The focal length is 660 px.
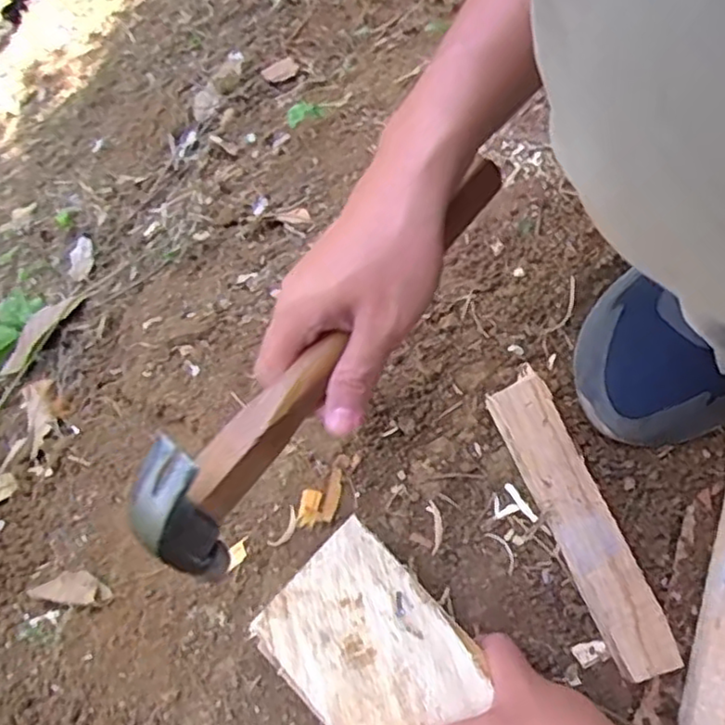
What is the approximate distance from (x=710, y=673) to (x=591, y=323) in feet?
0.735

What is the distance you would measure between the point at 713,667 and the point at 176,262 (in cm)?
60.8

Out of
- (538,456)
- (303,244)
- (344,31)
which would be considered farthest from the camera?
(344,31)

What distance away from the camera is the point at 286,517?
0.485m

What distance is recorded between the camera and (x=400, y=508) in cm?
45.3

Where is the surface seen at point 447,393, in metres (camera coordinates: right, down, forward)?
(0.062, 0.023, 0.488)

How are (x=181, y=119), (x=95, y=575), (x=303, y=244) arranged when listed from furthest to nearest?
(x=181, y=119)
(x=303, y=244)
(x=95, y=575)

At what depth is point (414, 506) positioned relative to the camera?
451 millimetres

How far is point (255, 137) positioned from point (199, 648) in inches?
25.16

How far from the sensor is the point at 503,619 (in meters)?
0.424

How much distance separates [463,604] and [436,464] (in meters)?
0.091

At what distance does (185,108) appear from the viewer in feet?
3.332

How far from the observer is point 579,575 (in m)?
0.408

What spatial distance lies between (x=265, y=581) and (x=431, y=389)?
18.0 centimetres

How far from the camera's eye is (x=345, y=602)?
394 mm

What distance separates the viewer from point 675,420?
0.423 metres

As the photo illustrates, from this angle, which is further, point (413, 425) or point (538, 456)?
point (413, 425)

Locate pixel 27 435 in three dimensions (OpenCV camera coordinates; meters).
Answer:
(-0.376, 0.082, 0.745)

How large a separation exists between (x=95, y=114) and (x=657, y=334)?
1.928m

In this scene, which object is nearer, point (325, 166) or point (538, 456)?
point (538, 456)

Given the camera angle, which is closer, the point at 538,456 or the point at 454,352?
the point at 538,456

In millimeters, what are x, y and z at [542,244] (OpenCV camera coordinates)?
(141, -92, 520)

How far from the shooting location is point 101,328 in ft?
2.615
